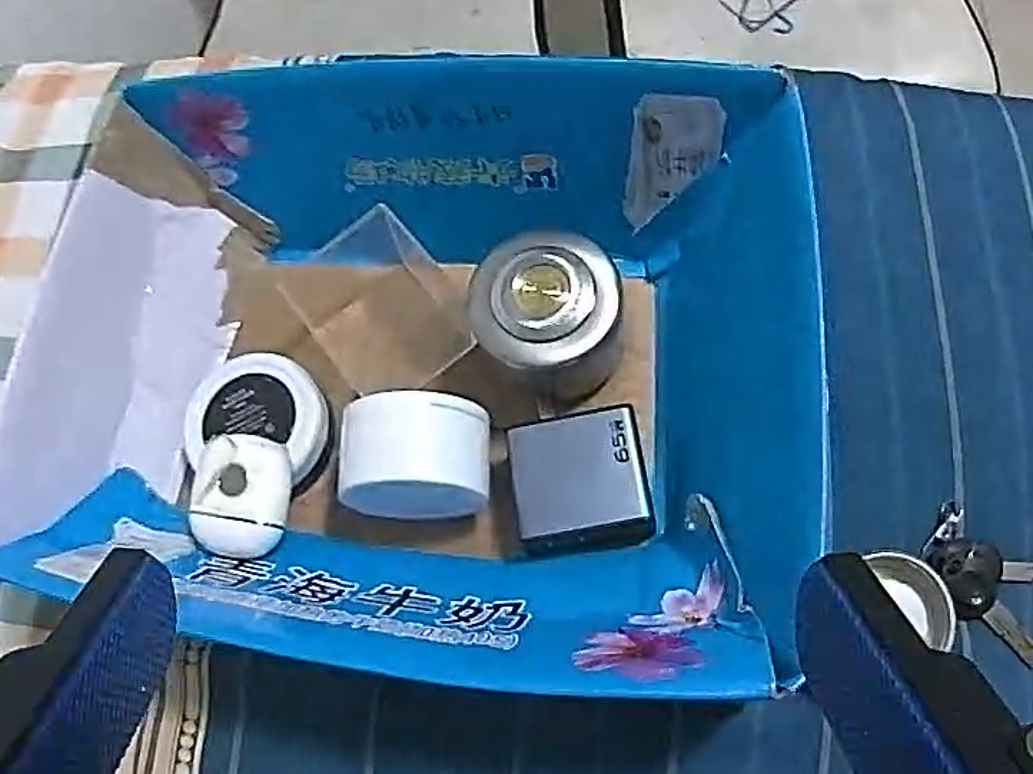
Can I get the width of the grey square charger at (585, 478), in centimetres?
6 centimetres.
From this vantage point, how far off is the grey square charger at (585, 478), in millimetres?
364 millimetres.
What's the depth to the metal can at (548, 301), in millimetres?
380 millimetres.
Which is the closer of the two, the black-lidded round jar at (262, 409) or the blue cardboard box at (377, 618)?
The blue cardboard box.
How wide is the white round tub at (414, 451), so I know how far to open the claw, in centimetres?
6 centimetres.
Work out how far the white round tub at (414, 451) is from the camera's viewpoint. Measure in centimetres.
36 centimetres.
